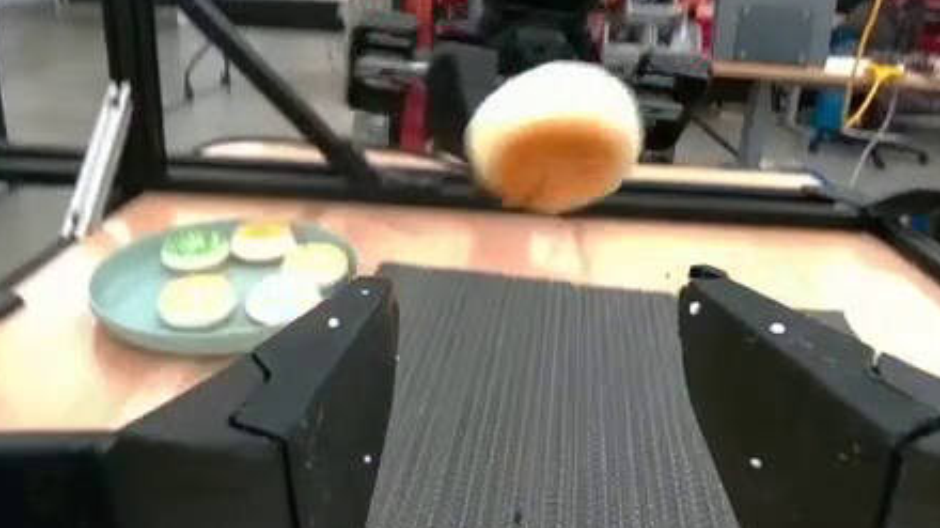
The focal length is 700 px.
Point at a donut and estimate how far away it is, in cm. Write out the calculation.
Location: (195, 306)
Opposite edges: (157, 302), (236, 302)
Size in the image = 236 - 157 = 79 px
Physical size ~ 5.2 cm
Distance from the camera = focal length * physical size / size in the image = 700 * 5.2 / 79 = 46.1 cm
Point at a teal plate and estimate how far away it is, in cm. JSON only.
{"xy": [129, 281], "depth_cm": 48.8}
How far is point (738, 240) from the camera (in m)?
0.641
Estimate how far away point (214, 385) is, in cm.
6.7
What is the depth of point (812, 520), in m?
0.071
